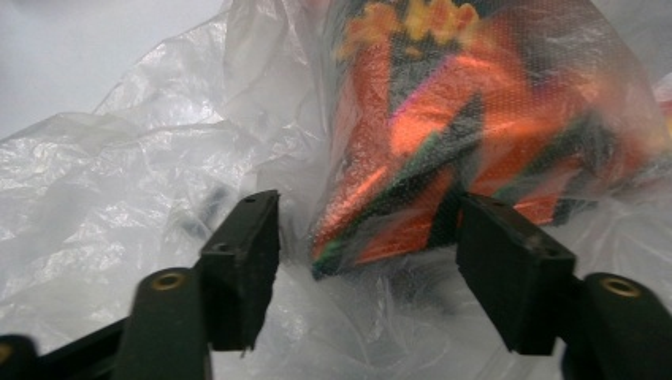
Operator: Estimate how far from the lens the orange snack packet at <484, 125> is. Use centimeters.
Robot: 9.0 centimeters
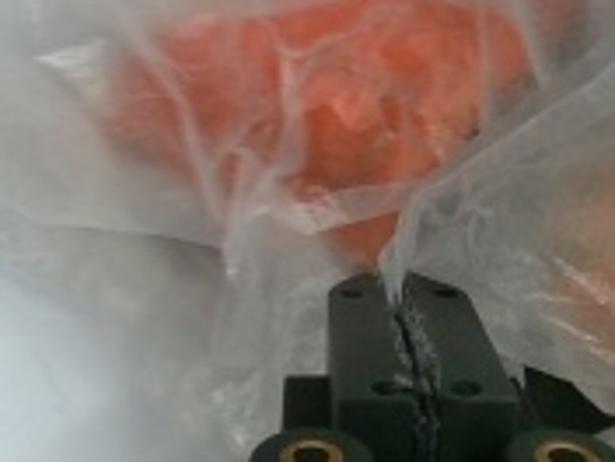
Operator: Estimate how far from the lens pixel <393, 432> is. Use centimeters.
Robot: 7.8 centimeters
